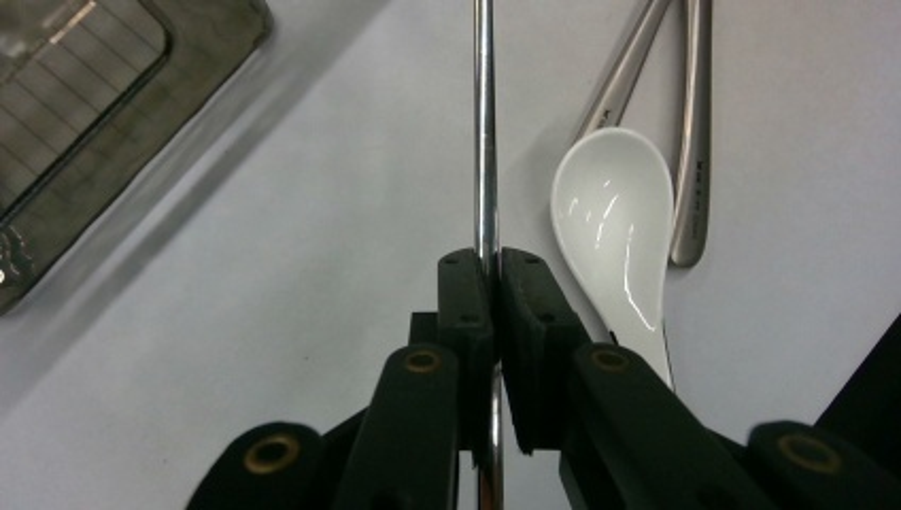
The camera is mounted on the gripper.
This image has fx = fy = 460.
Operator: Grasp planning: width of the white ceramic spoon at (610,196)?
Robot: roughly 3.7 cm
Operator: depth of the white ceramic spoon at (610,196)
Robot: roughly 15.8 cm
